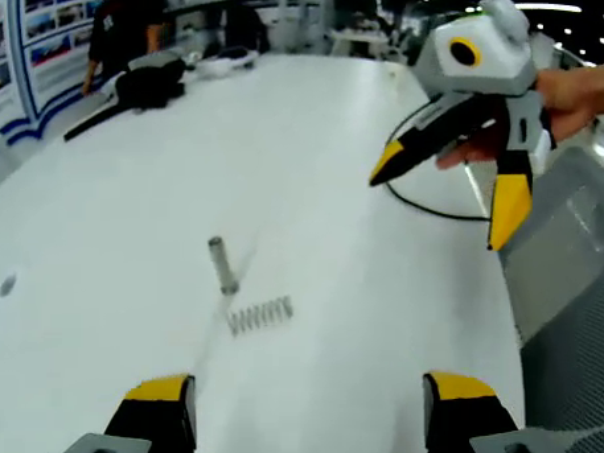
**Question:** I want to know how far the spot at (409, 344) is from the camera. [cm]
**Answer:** About 19.2 cm from the camera.

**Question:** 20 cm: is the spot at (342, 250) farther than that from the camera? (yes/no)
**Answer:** Yes

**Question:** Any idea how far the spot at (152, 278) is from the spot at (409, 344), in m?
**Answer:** About 0.236 m, straight-line.

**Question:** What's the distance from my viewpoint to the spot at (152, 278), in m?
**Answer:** It's roughly 0.240 m from the lens.

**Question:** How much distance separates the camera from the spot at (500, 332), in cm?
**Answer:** About 19.1 cm from the camera.

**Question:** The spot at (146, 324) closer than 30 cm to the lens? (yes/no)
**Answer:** Yes

